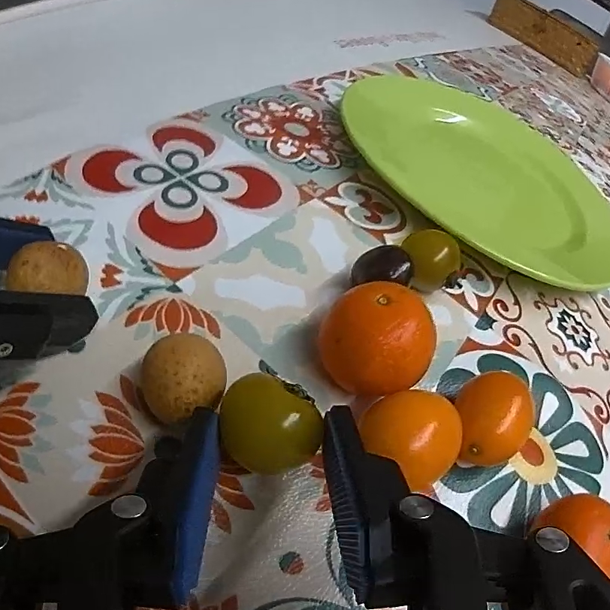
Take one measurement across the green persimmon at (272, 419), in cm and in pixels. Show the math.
Real size ≈ 2.7 cm
Opposite edges: (245, 467), (293, 383)
Size in pixels = √((293 - 245)² + (467 - 383)²) = 97 px
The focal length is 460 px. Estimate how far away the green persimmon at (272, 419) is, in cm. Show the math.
Depth = focal length · real size / size in pixels = 460 · 2.7 / 97 = 12.8 cm
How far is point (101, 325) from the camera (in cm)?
15.5
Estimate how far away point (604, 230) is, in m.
0.257
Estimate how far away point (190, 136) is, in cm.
24.2
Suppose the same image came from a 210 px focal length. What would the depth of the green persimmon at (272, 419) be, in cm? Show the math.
Depth = focal length · real size / size in pixels = 210 · 2.7 / 97 = 5.8 cm
